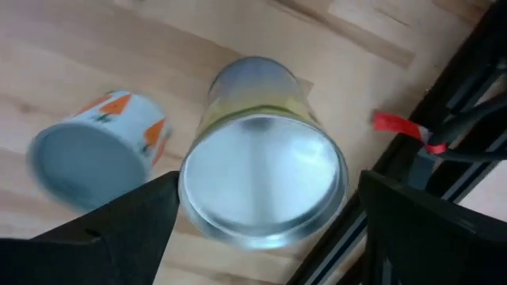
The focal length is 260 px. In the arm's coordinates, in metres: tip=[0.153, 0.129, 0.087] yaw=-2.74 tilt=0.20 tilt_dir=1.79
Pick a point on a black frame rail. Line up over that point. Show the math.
Black frame rail: at (428, 109)
Spot straight below the gripper: (277, 185)
Gap right in the image ≈ 0.108 m
Gap up in the image ≈ 0.000 m
Image right, in the arm's axes = (cos(yaw), sin(yaw)) = (cos(-2.74), sin(-2.74)) = (-0.920, -0.391)
Image up, in the arm's axes = (-sin(yaw), cos(yaw)) = (0.391, -0.920)
Move = gap right × image right + gap up × image up = 0.108 × (-0.920, -0.391) + 0.000 × (0.391, -0.920) = (-0.099, -0.042) m
Target = tip + move = (0.153, 0.129) + (-0.099, -0.042) = (0.054, 0.087) m
Distance to move = √((-0.099)² + (-0.042)²) = 0.108 m
Lined up to begin with (within 0.02 m)? 0.108 ≥ 0.02, so no
